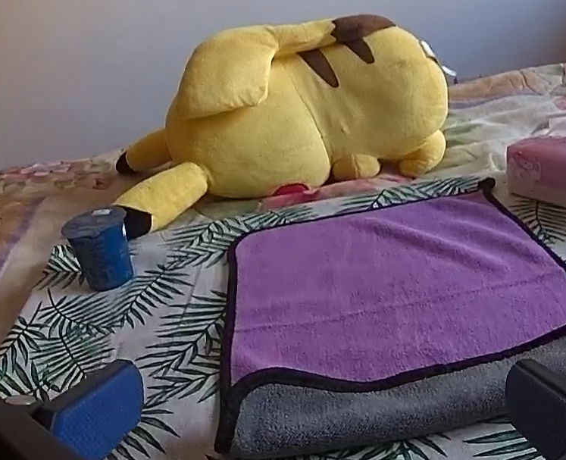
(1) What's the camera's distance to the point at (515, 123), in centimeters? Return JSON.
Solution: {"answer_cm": 83}
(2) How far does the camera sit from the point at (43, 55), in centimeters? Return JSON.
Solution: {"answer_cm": 159}
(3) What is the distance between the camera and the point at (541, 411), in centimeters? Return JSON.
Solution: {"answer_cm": 11}
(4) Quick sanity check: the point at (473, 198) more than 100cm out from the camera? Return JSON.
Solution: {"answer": false}
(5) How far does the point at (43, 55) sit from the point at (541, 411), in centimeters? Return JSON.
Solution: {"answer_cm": 179}
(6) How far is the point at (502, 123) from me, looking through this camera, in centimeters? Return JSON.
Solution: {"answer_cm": 84}
